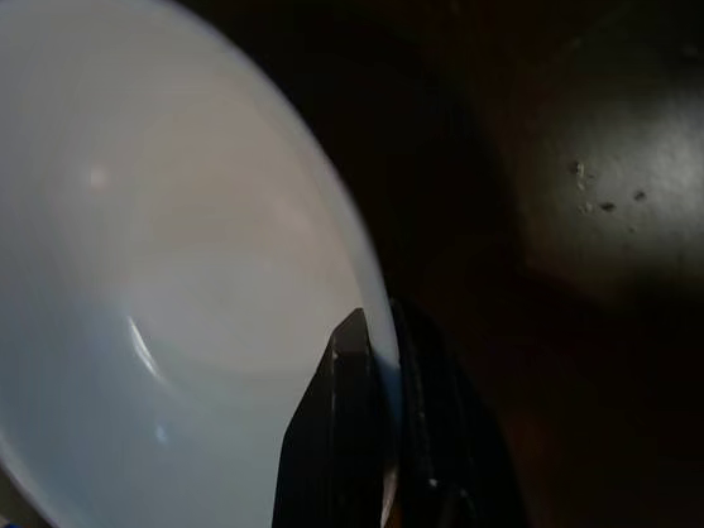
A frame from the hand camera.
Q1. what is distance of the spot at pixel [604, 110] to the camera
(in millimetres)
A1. Roughly 92 millimetres.

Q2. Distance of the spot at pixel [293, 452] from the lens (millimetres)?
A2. Roughly 72 millimetres.

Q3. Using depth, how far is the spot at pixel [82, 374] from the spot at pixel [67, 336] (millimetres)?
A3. Roughly 13 millimetres.

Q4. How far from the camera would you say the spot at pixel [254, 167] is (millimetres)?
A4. Roughly 120 millimetres.

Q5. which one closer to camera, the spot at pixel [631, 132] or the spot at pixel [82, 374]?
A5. The spot at pixel [631, 132].

